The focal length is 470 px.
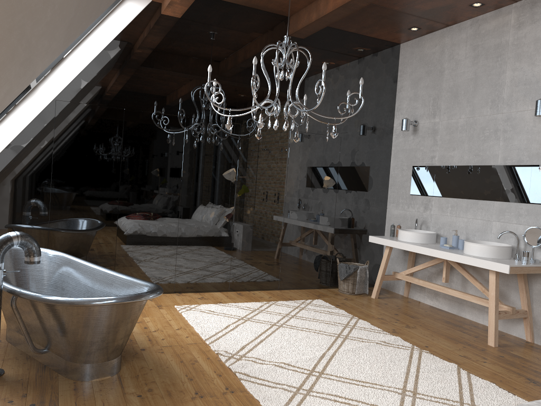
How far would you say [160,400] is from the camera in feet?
9.03

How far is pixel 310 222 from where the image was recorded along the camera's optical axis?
6.01 meters

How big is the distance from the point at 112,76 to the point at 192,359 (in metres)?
3.06

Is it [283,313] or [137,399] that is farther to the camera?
[283,313]

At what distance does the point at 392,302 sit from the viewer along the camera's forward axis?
18.6ft

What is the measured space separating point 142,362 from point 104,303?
2.70ft

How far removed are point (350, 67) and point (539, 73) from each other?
2.27 m

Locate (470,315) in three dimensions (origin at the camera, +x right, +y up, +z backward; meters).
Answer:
(2.19, -1.23, -5.12)

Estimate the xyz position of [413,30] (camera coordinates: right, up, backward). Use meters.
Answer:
(1.79, 2.15, -5.86)

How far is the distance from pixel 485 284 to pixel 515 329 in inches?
21.2

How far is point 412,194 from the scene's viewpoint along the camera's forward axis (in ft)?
19.8

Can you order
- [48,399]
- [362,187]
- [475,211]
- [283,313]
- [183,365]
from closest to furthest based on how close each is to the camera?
1. [48,399]
2. [183,365]
3. [283,313]
4. [475,211]
5. [362,187]

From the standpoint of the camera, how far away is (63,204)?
478 centimetres

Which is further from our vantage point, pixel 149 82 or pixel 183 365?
pixel 149 82

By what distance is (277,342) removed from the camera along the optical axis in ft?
12.8

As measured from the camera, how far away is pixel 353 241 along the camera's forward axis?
20.7 ft

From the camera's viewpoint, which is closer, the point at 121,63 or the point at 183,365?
the point at 183,365

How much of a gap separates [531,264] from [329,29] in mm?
3617

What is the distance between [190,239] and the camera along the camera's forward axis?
5.36 metres

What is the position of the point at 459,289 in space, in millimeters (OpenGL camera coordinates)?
(2132, -975, -5289)

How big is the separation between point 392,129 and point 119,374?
15.8 ft

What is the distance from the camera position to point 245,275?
5.68 m

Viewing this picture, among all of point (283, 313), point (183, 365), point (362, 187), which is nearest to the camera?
point (183, 365)
